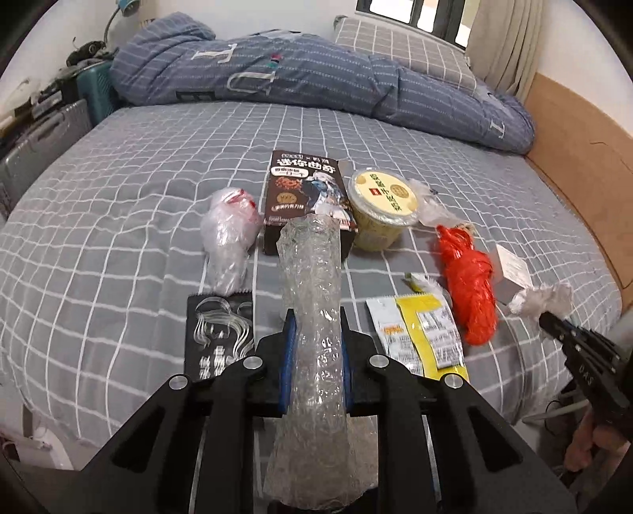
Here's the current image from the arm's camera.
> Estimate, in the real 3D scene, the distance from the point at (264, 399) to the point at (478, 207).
About 20.3 inches
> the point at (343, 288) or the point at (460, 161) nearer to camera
The point at (343, 288)
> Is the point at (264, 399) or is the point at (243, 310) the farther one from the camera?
The point at (243, 310)
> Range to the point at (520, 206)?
About 18.6 inches
